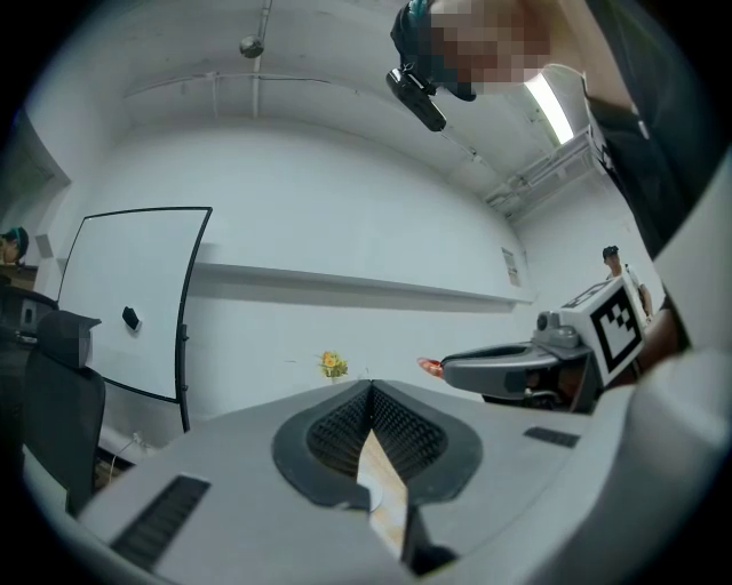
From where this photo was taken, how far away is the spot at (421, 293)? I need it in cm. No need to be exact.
138 centimetres.
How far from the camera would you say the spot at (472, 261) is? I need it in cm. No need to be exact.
157 centimetres.
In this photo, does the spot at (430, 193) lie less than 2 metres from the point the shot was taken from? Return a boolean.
True
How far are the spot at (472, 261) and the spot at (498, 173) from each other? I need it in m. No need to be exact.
1.46 metres.
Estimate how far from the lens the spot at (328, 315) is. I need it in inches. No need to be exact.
42 inches.
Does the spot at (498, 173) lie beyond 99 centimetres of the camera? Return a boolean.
True
